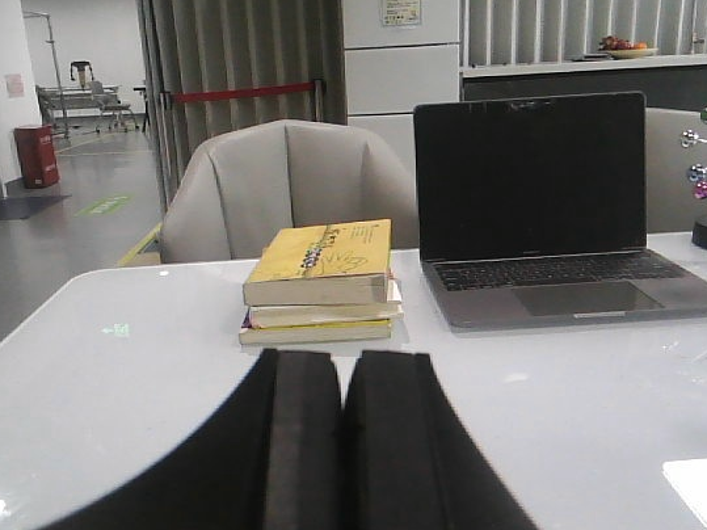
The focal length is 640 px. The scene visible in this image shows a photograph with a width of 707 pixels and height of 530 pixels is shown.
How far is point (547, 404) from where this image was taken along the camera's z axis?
20.39 inches

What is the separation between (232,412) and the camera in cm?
9.6

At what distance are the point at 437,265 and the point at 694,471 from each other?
440 mm

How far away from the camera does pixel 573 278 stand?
2.503 ft

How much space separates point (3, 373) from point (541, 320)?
52.8cm

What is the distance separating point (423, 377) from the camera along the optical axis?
0.11m

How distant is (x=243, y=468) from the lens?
8.1 cm

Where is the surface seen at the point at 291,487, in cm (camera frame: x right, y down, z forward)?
(-0.8, 2.7, 8.0)

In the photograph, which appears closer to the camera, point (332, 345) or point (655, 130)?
point (332, 345)

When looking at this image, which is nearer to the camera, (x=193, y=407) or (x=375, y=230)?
(x=193, y=407)

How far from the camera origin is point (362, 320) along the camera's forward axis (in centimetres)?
64.8

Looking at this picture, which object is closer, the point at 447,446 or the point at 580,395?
the point at 447,446

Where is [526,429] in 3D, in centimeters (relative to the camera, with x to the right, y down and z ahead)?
(12.8, 12.2, 48.5)

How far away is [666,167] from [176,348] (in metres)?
0.86

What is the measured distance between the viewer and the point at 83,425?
1.708ft

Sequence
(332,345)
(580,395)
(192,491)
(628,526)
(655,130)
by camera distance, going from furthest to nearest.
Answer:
(655,130) > (332,345) > (580,395) > (628,526) > (192,491)

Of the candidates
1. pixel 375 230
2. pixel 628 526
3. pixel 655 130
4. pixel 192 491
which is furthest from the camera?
pixel 655 130

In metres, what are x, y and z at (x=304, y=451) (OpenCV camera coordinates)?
(-0.007, 0.025, 0.088)

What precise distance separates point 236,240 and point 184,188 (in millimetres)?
130

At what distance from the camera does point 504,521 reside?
7.5 centimetres

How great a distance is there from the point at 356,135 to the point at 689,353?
72.2 cm

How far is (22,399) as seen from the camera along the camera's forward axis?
569 millimetres

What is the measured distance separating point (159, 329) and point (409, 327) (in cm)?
27.1
